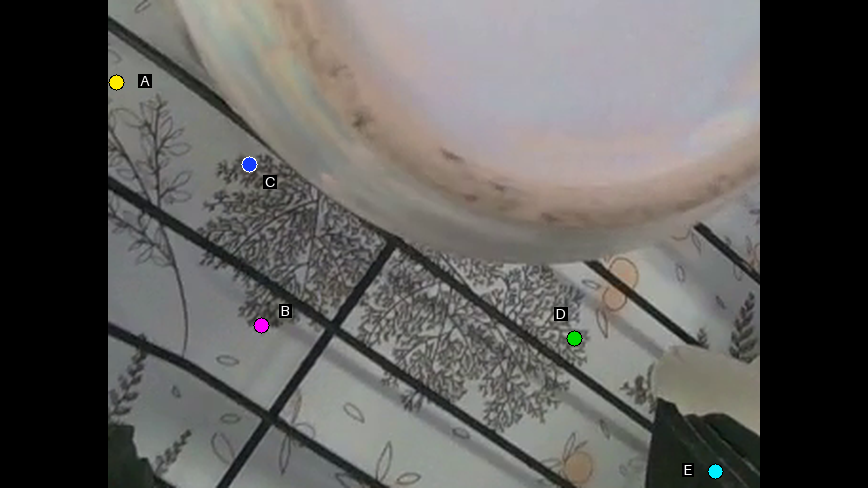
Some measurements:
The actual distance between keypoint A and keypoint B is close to 2.8 inches.
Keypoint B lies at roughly 8.5 inches from the camera.
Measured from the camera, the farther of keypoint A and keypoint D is keypoint D.
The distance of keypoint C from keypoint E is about 6.0 inches.
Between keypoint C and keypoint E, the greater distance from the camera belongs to keypoint C.
